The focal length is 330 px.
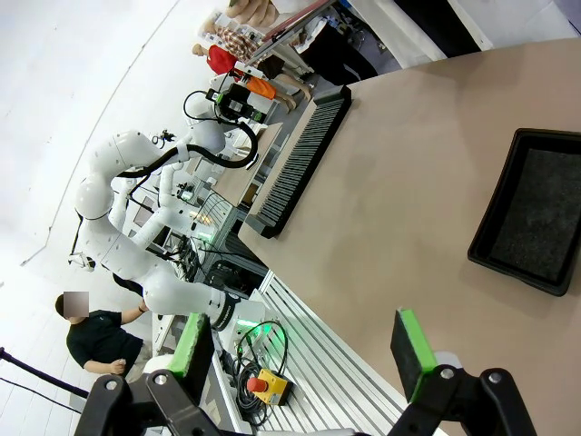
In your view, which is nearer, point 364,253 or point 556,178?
point 556,178

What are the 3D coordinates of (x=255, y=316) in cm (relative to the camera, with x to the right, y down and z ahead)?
(-11.5, 28.9, 100.2)

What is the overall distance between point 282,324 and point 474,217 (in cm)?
68.5

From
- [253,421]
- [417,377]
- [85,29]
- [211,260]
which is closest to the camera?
[417,377]

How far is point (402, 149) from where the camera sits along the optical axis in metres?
0.59

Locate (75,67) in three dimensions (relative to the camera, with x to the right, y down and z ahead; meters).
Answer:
(-3.355, -2.433, 3.873)

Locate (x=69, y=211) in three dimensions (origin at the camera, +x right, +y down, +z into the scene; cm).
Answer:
(-358.0, -21.7, 442.1)

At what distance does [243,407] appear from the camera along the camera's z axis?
2.796ft

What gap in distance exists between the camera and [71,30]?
3.64 meters

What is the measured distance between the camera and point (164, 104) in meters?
4.56

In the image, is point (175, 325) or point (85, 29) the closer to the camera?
point (175, 325)

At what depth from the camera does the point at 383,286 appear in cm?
48.1

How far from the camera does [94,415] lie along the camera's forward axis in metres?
0.07

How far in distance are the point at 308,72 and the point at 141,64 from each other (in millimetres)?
2564

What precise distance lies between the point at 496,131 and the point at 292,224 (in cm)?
54.1

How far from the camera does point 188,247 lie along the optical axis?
2.31 m

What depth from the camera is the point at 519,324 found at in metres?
0.28

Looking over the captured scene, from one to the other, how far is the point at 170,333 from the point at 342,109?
195.5cm

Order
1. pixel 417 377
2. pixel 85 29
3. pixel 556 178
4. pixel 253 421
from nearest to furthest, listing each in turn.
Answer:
pixel 417 377
pixel 556 178
pixel 253 421
pixel 85 29

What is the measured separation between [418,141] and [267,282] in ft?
2.44

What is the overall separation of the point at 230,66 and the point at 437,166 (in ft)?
13.48

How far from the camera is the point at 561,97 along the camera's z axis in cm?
31.7

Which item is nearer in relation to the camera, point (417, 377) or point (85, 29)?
point (417, 377)
